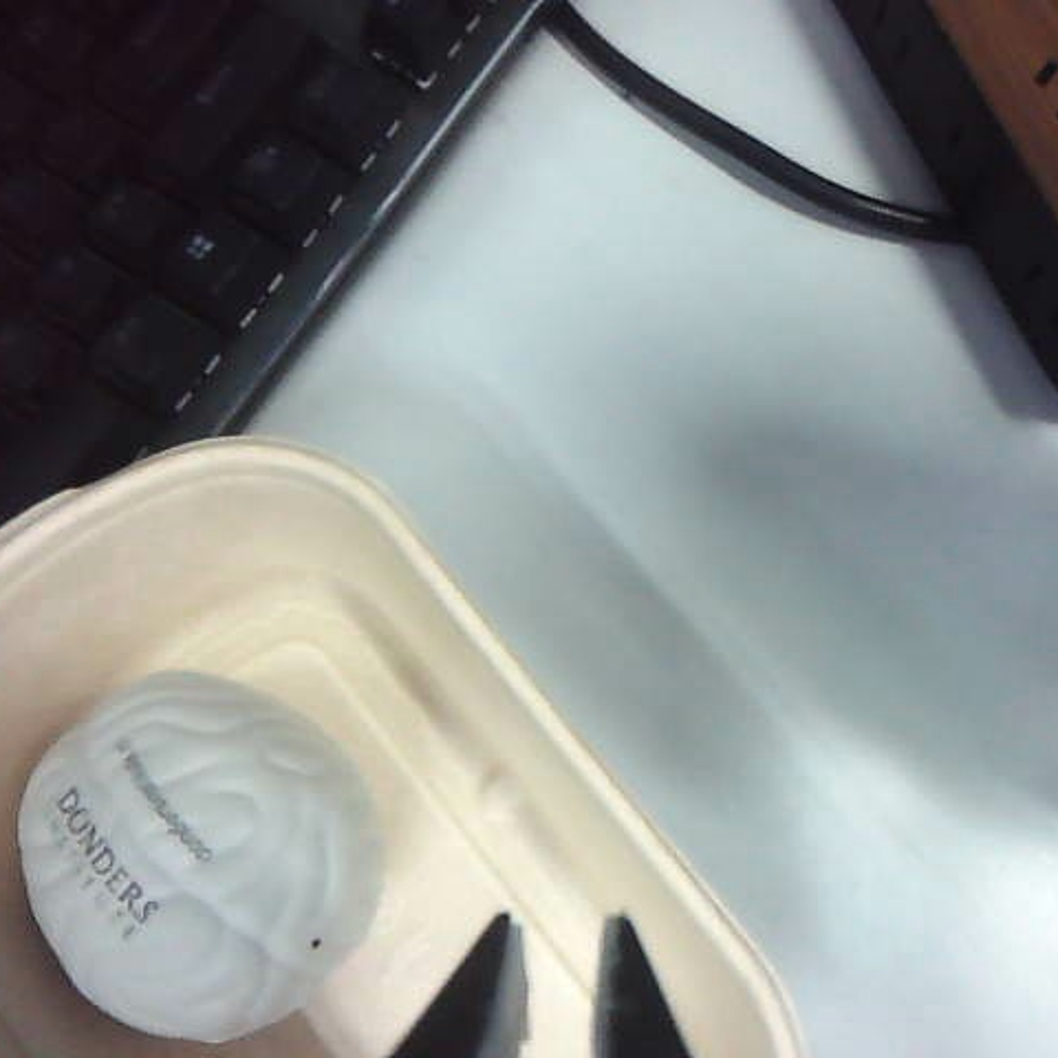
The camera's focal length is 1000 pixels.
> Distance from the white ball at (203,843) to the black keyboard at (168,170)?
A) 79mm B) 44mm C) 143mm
C
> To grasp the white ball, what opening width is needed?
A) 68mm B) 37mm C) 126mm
A
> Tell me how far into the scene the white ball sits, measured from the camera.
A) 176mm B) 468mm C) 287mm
A
